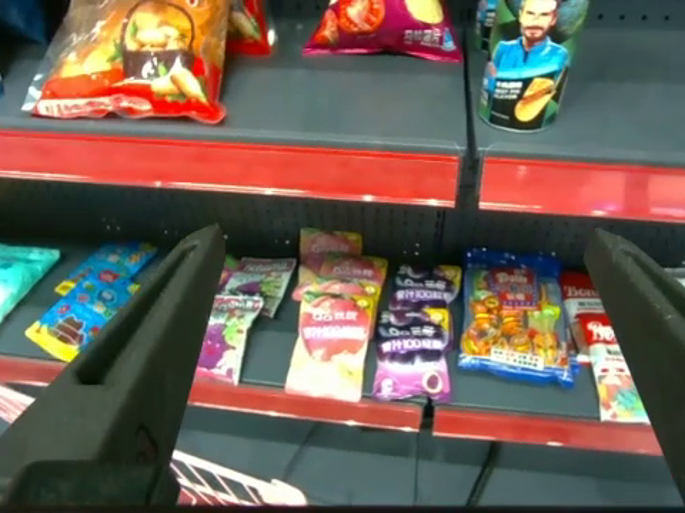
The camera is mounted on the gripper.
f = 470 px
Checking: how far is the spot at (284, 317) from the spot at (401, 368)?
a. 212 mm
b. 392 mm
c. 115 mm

a.

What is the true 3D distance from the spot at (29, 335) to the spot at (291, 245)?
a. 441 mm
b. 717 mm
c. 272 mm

a.

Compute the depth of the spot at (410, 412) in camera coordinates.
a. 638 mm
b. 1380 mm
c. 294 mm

a.

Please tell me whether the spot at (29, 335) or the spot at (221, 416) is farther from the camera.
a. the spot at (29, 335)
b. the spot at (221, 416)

b.

